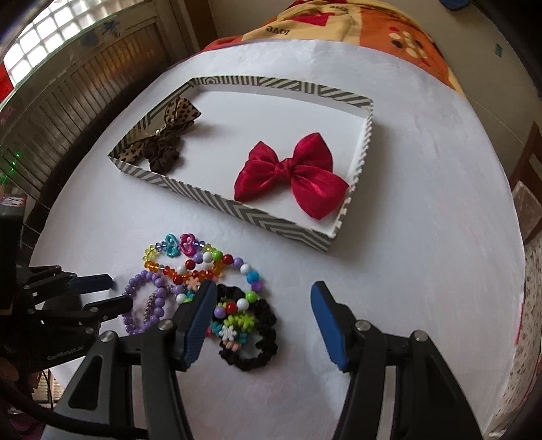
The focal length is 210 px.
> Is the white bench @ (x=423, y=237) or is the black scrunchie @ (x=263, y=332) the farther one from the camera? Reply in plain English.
The white bench lies farther out.
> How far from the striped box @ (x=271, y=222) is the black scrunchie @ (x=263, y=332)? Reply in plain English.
Somewhere around 8.6 cm.
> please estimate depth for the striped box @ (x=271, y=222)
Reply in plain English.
16.5 cm.
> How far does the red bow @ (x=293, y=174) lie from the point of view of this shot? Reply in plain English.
It's roughly 19.2 cm from the lens.
